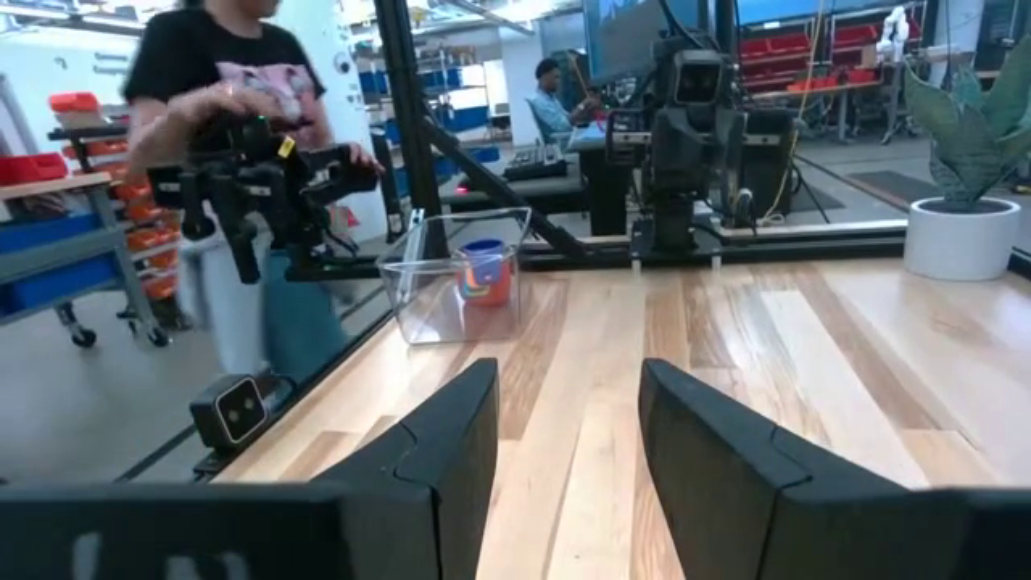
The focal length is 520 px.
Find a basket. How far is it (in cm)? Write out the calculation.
Pixel: (448, 266)
Edge pixels: (383, 281), (520, 273)
Apparent size = √((520 - 383)² + (281 - 273)²) = 137 px
Physical size ≈ 14.7 cm
Distance = focal length · physical size / apparent size = 520 · 14.7 / 137 = 55.8 cm
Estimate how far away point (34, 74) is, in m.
3.144
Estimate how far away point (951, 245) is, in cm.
57.0
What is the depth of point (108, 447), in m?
2.082
